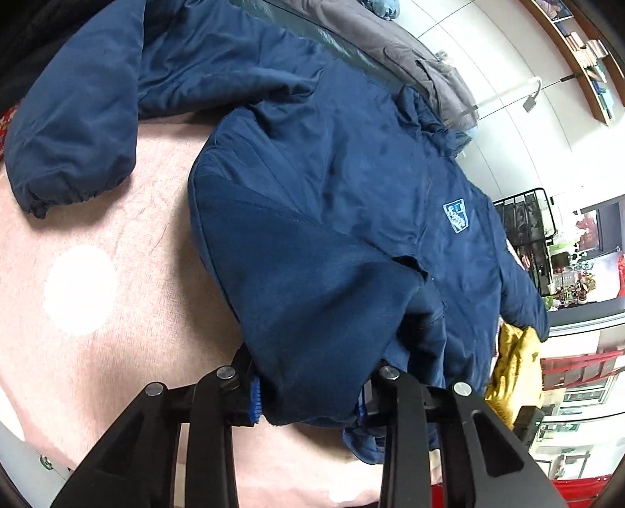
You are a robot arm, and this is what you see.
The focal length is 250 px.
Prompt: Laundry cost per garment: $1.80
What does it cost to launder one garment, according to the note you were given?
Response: Laundering one garment costs $1.80.

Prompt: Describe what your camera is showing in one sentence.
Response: Two black gripper jaws are at a navy blue jacket lying on a pale pink surface, with other fabric, a wall shelf and a room in the background.

Prompt: How far off is the large navy blue jacket at (330, 186) from whoever took this picture?
Response: Roughly 24.2 cm.

Prompt: How far is point (203, 210) from me, looking through this camera?
Response: Close to 12.9 cm.

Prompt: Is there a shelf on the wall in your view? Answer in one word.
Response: Yes

Prompt: Find the depth of point (327, 220).
Response: It's about 23.1 cm away.

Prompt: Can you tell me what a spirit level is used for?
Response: Checking whether a surface is level or plumb

Prompt: Point (458, 436) or point (278, 156): which one is farther away from the camera?
Response: I think point (278, 156).

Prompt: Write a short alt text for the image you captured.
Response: A black gripper handles a navy jacket spread over a light pink surface.

